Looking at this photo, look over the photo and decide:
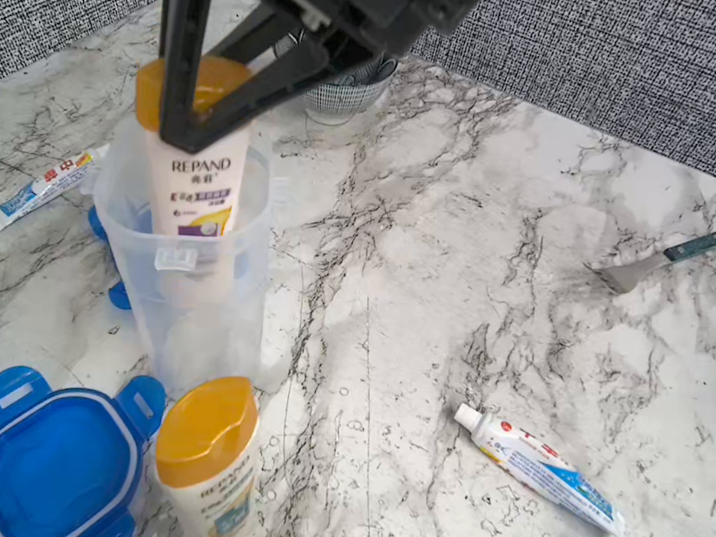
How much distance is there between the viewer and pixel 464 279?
0.394 m

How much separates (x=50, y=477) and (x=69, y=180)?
21.5 cm

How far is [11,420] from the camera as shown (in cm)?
26.2

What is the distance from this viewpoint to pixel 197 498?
182mm

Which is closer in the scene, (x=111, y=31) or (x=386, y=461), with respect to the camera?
(x=386, y=461)

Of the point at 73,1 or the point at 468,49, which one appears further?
the point at 468,49

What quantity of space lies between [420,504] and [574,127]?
0.412 metres

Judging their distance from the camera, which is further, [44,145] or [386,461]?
[44,145]

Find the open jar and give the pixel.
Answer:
(196, 299)

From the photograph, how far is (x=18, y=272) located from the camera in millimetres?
328

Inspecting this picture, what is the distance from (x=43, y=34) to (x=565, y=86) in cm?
57.7

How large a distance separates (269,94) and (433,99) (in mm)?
411

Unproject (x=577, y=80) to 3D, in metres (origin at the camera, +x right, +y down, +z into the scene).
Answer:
(0.245, -0.200, 0.616)

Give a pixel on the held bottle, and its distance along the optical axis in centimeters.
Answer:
[199,186], 19.5 centimeters

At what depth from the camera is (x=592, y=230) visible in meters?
0.454

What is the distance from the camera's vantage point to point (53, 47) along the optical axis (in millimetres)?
523

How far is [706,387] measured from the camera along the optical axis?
37.1 centimetres

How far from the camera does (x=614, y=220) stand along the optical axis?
1.532 feet

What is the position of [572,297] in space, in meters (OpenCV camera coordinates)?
(0.158, 0.021, 0.401)
